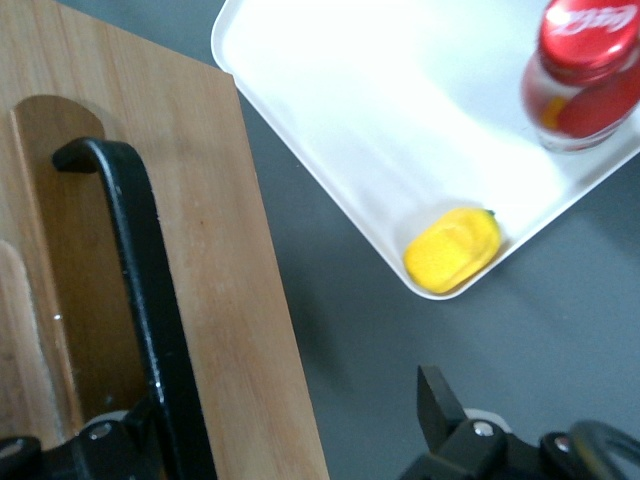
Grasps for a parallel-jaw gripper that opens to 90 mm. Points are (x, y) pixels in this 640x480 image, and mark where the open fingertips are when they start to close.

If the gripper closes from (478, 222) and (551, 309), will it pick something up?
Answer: No

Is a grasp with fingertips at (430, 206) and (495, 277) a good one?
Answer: Yes

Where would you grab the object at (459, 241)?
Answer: [[426, 213], [483, 281]]

